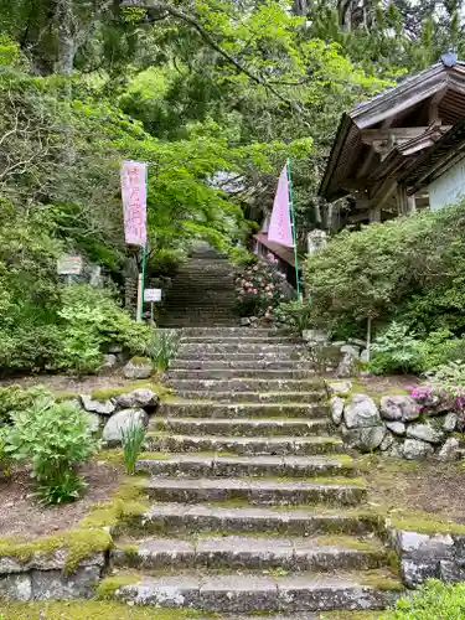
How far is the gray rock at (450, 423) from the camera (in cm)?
522.7
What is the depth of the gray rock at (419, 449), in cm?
527.3
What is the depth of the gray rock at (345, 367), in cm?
671.1
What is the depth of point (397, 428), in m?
5.359
